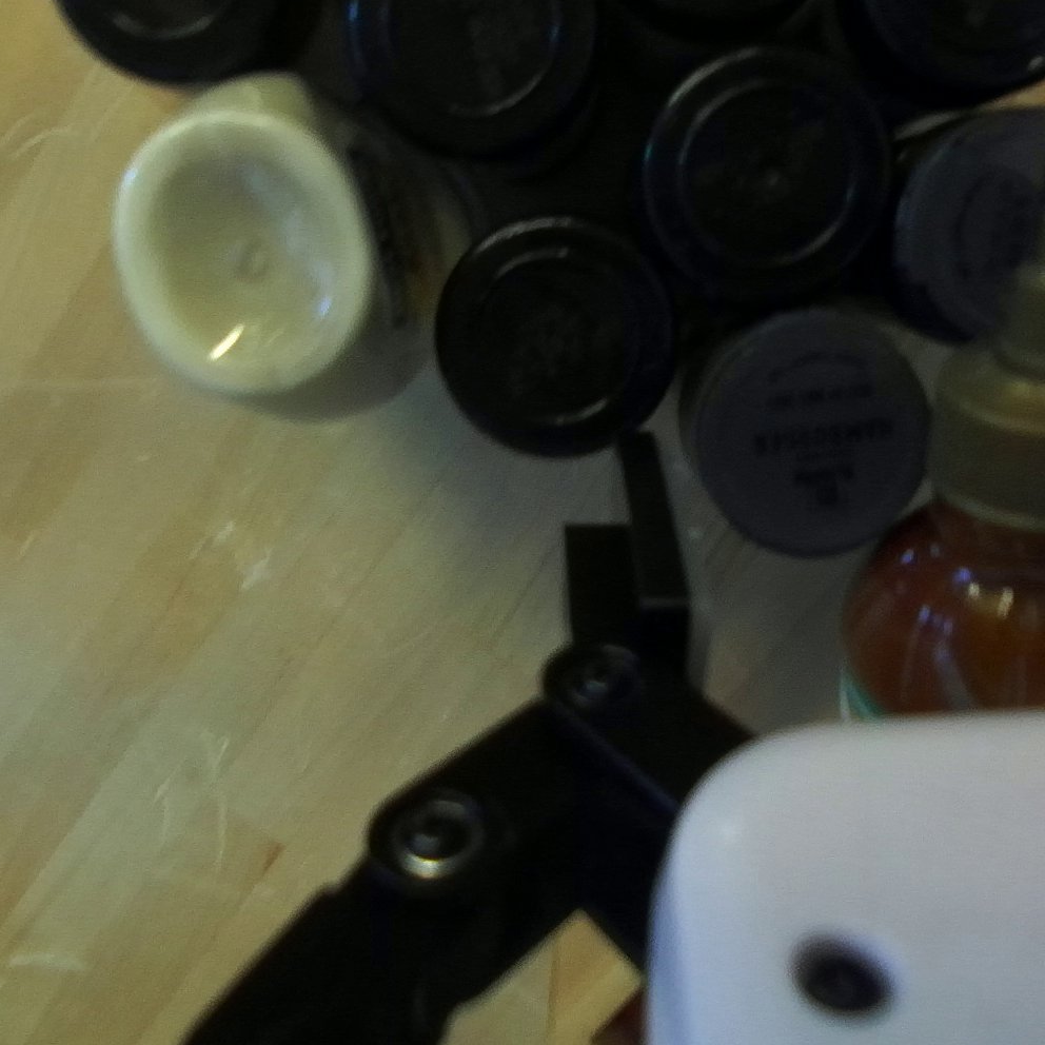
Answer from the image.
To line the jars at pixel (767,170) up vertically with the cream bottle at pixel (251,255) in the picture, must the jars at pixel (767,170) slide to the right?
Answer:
no
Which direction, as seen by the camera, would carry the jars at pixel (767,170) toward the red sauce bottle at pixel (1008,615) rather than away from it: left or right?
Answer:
right
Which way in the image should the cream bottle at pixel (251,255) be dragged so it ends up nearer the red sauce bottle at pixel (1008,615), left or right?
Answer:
right
